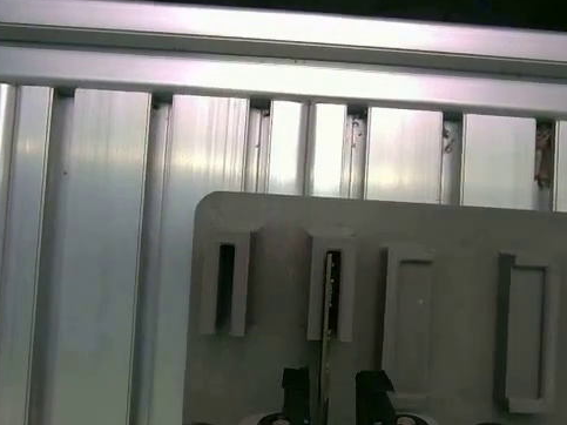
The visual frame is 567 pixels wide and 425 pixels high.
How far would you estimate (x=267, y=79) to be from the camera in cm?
19.1

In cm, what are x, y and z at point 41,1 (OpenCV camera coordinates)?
(-9.8, -8.6, 19.0)

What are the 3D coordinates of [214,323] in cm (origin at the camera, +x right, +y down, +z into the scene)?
(-2.3, 3.7, 15.9)

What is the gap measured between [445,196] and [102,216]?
0.458ft

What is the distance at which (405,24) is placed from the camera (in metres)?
0.19

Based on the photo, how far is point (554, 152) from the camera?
189 mm

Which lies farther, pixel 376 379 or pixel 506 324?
pixel 506 324

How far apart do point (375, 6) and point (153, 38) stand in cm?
96.0

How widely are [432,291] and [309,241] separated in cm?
5.2

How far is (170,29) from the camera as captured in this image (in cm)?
19.0

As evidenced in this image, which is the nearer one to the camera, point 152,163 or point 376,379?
point 376,379

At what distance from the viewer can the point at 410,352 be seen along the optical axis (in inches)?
6.67

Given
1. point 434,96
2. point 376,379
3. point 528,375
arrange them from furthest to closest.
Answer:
point 434,96
point 528,375
point 376,379

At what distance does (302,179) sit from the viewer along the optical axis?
0.19 meters

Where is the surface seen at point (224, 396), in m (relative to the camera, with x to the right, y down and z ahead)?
(-0.022, 0.071, 0.180)

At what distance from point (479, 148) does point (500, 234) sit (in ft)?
0.12

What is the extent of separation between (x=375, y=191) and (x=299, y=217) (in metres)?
0.03

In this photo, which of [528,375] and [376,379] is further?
[528,375]

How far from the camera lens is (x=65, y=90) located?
0.636ft

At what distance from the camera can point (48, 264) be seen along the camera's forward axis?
0.624 feet

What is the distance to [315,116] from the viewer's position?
7.53 inches

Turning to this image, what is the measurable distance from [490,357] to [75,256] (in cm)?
16.9

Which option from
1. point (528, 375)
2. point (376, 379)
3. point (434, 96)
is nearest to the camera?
point (376, 379)
